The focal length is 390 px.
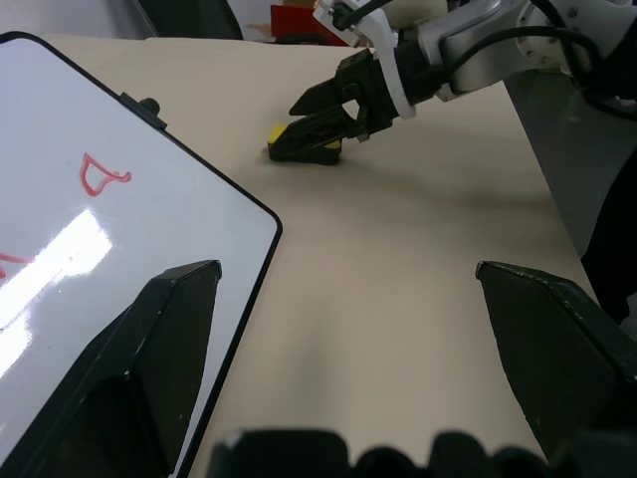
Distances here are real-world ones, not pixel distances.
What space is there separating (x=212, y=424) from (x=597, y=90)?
309 mm

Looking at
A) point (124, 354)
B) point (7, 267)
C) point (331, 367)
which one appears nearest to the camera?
point (124, 354)

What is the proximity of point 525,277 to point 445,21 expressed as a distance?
0.838ft

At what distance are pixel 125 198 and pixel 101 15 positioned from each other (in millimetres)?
919

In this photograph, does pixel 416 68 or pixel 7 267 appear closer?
pixel 7 267

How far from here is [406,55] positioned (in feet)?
0.907

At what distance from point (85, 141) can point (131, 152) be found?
2.5 centimetres

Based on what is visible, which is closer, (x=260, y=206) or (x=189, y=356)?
(x=189, y=356)

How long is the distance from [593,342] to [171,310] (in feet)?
0.233

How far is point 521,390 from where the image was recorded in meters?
0.082

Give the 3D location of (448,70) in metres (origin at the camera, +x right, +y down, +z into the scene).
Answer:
(0.092, -0.120, 0.275)

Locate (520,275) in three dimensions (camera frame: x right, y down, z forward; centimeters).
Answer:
(4.3, 0.7, 8.3)

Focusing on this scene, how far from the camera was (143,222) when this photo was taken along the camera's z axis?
20.9 cm

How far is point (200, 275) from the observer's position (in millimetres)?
88

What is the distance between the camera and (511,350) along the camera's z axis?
0.086m

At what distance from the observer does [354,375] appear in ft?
0.686

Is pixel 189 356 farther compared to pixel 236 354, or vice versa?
pixel 236 354

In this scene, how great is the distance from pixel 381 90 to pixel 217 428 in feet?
0.811

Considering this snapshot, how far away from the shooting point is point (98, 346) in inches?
2.45

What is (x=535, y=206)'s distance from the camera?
1.064 ft

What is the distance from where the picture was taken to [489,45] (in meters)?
0.257

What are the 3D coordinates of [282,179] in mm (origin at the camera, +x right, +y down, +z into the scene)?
(-32, -54, 347)

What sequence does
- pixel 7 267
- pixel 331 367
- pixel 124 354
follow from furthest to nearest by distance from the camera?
pixel 331 367
pixel 7 267
pixel 124 354
